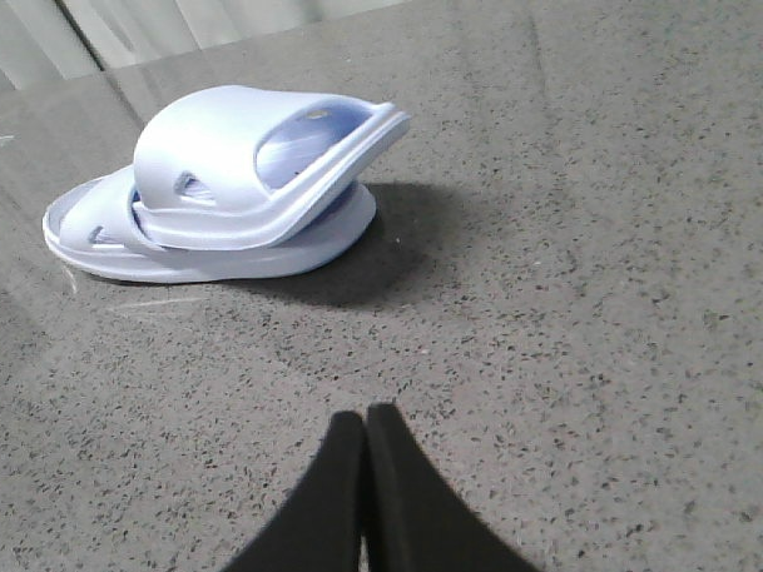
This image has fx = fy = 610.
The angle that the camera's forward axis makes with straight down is 53 degrees.
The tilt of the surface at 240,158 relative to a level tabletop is 34 degrees.
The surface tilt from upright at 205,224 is 7 degrees.
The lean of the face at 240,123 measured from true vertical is 78 degrees.
